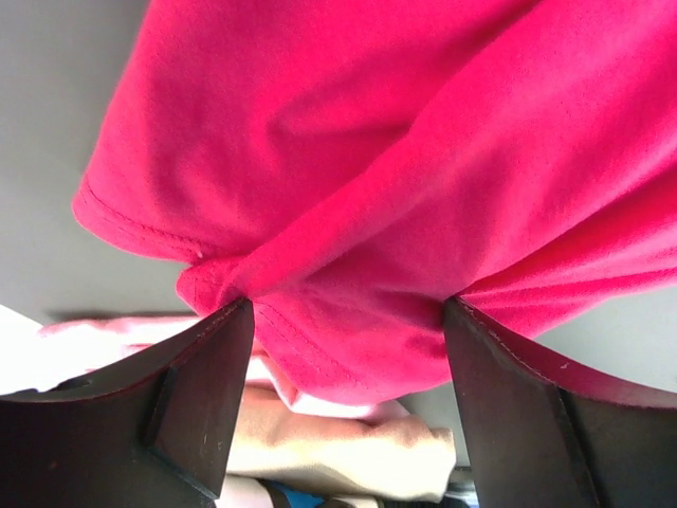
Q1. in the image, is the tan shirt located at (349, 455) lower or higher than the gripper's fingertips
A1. In the image, the tan shirt located at (349, 455) appears lower than the gripper's fingertips.

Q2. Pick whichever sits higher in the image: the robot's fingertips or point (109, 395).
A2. The robot's fingertips are higher in the image.

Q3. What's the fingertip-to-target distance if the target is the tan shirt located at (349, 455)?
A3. The gap is 78 millimetres.

